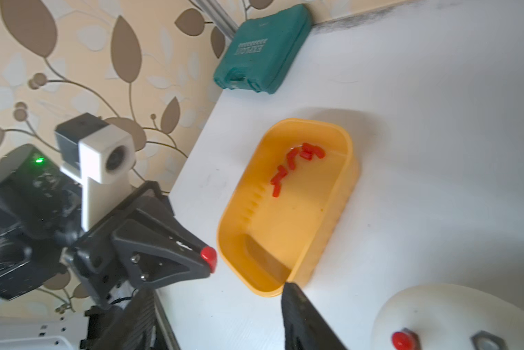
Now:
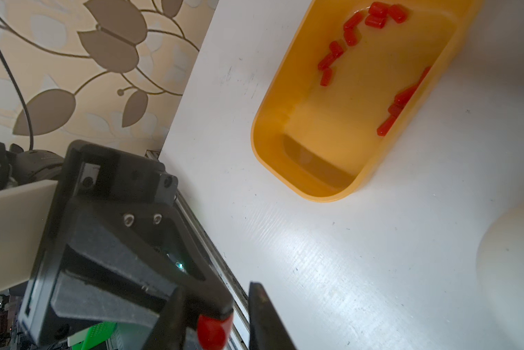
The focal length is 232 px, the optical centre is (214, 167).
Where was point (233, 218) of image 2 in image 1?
[201, 315]
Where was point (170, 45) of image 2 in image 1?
[164, 153]
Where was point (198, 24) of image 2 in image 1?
[188, 138]
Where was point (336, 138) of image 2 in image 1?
[284, 240]
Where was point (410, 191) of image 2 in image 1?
[340, 290]
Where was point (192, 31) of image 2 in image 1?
[183, 144]
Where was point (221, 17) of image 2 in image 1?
[205, 137]
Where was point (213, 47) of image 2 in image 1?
[197, 158]
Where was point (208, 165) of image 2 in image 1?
hidden
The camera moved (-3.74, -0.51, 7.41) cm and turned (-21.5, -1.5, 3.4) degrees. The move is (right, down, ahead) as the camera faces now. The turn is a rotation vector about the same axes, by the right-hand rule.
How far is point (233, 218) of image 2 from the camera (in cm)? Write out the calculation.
Same point in image 1: (201, 315)
Lens distortion: small, but non-square pixels can throw off triangulation
Estimated depth ≈ 43.4 cm
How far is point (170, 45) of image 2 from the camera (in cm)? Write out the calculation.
Same point in image 1: (164, 153)
Lens distortion: small, but non-square pixels can throw off triangulation
Estimated depth ≈ 62.3 cm
